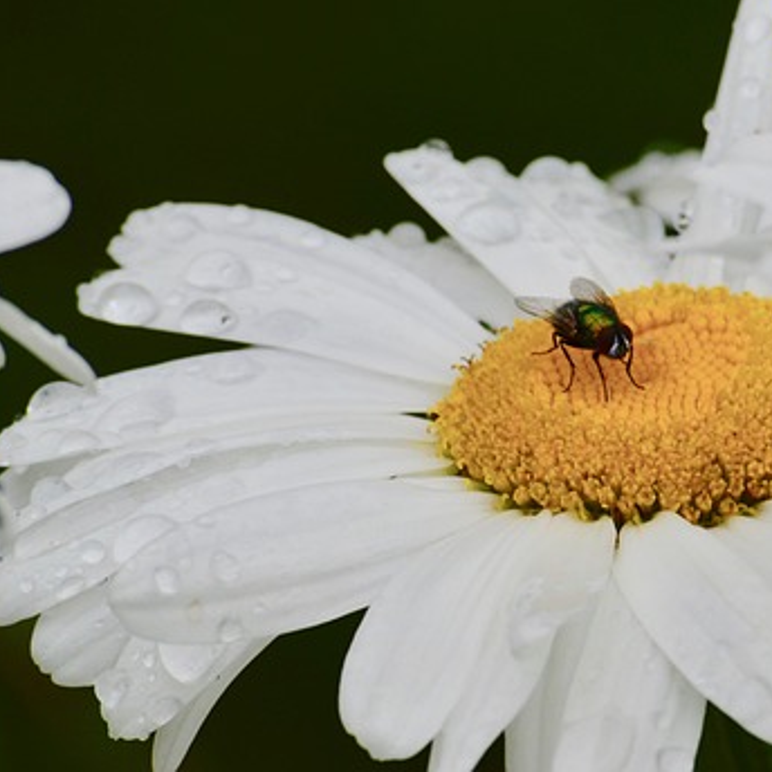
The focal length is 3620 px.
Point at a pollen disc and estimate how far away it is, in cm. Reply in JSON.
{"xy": [658, 432], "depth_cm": 21.5}
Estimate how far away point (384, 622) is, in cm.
19.9
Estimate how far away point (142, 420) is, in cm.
22.3
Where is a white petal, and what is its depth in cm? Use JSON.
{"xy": [153, 508], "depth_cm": 21.1}
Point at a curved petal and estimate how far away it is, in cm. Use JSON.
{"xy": [207, 409], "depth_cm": 22.7}
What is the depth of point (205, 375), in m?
0.233
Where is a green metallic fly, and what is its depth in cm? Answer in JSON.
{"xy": [584, 328], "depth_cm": 22.2}
